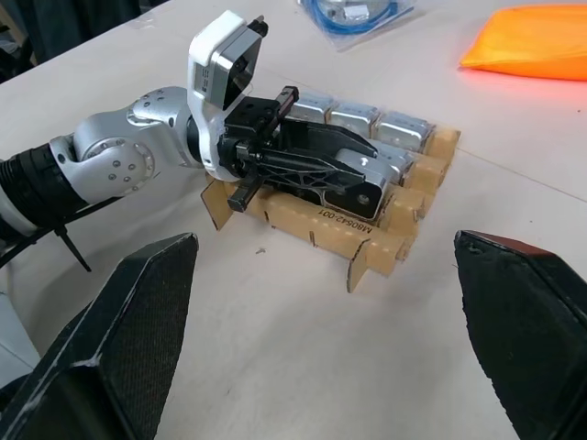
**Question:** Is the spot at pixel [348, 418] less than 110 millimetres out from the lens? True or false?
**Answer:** false

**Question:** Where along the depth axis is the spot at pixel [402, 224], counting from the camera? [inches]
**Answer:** 10.9 inches

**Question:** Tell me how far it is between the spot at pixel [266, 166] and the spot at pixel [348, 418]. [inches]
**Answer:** 6.8 inches

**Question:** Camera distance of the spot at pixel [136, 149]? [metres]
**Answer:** 0.265 metres

